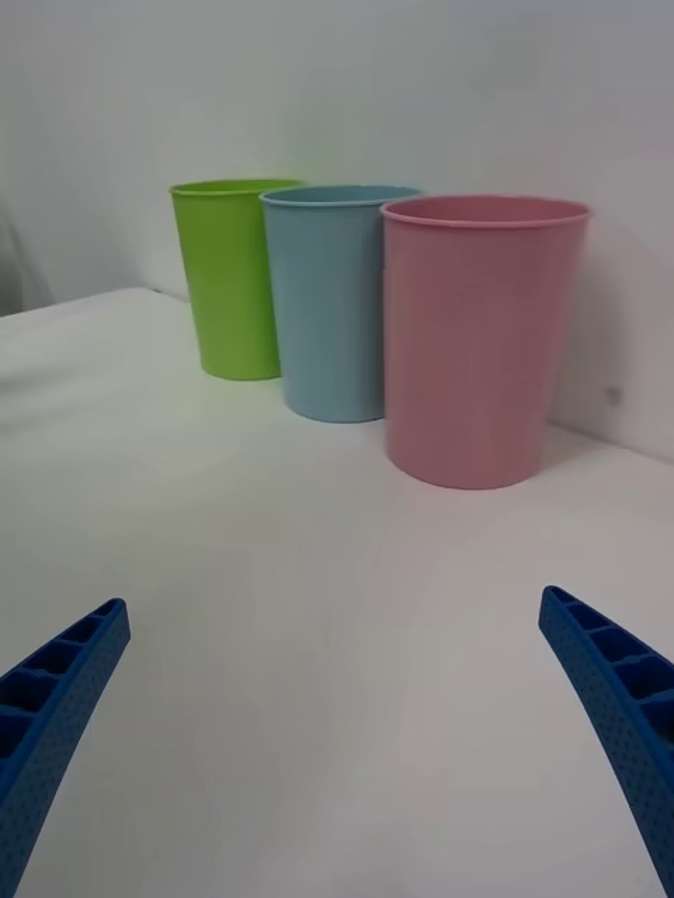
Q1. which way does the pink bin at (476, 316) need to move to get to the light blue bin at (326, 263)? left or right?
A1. Left

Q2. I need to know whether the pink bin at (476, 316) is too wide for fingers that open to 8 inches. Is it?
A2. Nope

